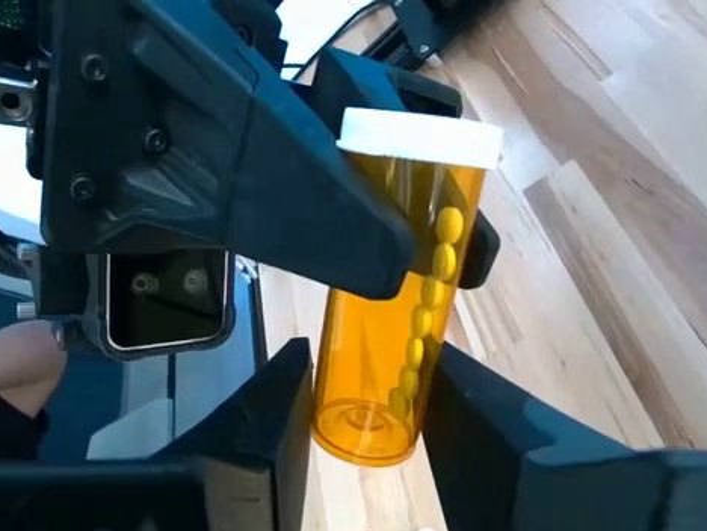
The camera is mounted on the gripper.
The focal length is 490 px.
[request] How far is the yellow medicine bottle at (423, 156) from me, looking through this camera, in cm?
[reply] 8.3 centimeters.
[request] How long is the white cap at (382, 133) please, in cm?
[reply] 2.7 centimeters.
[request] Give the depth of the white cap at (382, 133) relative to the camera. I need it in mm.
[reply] 83 millimeters.
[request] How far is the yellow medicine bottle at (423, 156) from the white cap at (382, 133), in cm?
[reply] 0.8 centimeters.
